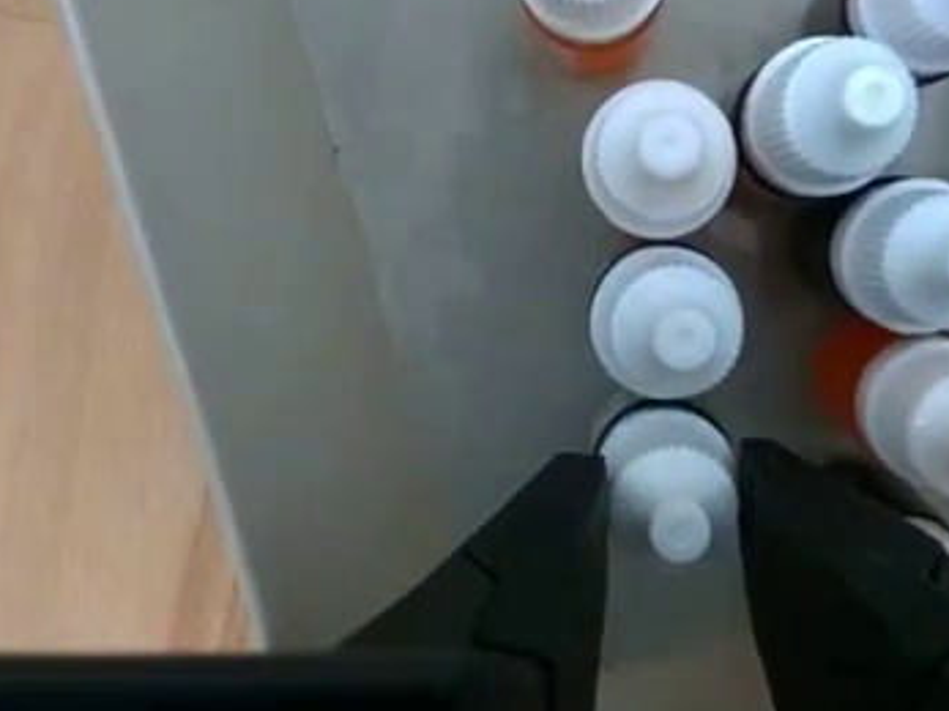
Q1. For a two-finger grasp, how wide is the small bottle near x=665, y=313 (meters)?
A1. The small bottle near x=665, y=313: about 0.017 m.

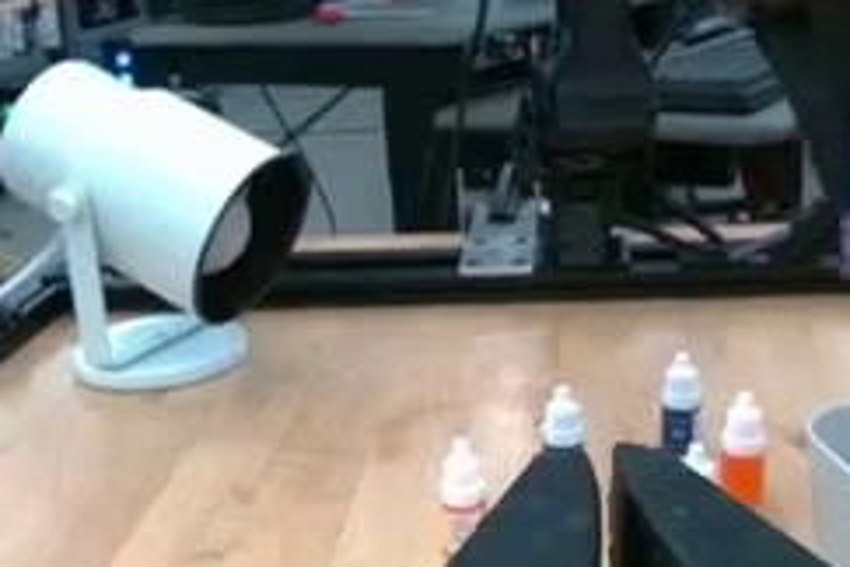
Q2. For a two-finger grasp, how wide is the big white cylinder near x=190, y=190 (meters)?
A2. The big white cylinder near x=190, y=190: about 0.094 m.

